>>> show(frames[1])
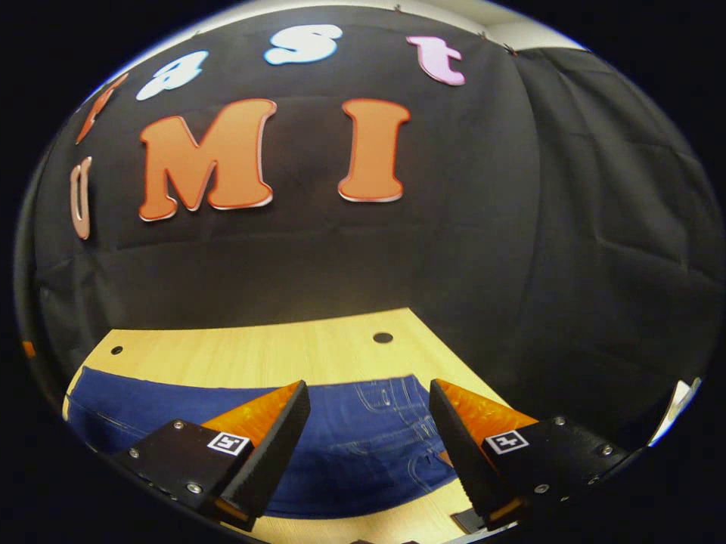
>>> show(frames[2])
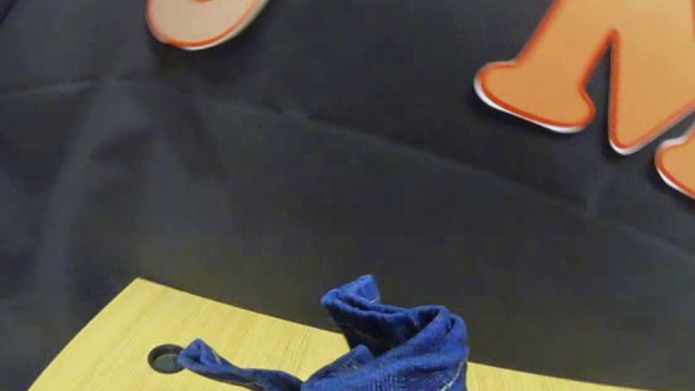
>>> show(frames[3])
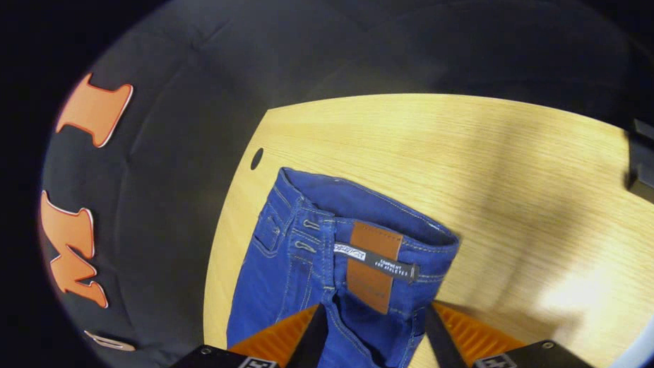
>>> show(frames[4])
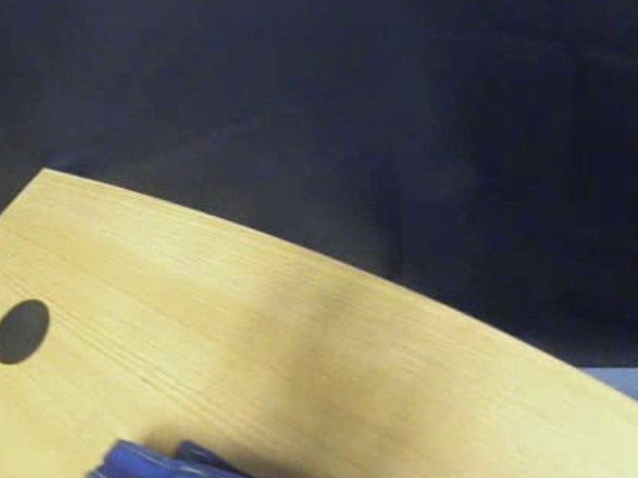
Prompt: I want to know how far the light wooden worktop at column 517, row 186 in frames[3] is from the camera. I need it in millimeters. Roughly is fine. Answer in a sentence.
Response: It's 110 millimetres away.

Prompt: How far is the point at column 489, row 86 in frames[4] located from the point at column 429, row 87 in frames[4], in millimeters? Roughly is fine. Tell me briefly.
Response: Best guess: 84 millimetres.

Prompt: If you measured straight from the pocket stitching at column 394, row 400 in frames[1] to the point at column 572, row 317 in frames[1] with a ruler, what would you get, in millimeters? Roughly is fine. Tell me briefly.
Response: About 636 millimetres.

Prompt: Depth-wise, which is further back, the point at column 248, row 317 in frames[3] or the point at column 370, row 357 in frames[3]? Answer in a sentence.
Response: The point at column 248, row 317 in frames[3] is farther.

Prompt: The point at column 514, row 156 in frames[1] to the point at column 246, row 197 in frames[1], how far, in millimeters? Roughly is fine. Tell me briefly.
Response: Roughly 804 millimetres in a straight line.

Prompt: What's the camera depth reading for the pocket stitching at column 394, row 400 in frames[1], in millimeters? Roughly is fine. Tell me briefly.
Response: 382 millimetres or so.

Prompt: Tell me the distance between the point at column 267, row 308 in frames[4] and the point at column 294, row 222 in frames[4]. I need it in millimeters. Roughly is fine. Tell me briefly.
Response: 388 millimetres

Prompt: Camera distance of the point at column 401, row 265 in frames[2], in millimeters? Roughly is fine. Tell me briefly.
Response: Approximately 492 millimetres.

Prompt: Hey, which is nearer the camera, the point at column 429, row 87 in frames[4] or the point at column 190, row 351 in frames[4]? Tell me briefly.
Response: the point at column 190, row 351 in frames[4]

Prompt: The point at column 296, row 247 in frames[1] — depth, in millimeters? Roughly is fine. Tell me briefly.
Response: 588 millimetres.

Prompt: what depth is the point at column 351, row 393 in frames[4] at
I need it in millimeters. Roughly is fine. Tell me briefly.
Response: Around 238 millimetres.

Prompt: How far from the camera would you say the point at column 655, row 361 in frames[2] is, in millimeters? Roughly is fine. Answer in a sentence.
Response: I'd say 457 millimetres.

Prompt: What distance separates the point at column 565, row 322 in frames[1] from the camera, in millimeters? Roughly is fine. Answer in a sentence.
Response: The camera is 566 millimetres from the point at column 565, row 322 in frames[1].

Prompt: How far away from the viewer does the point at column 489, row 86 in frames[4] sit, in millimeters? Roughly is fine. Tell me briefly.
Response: Around 603 millimetres.

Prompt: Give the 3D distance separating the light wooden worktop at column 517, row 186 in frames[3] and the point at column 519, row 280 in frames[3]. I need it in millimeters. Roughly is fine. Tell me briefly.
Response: Estimated: 70 millimetres.

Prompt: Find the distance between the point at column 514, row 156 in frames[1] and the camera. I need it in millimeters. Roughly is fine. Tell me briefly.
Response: Around 592 millimetres.

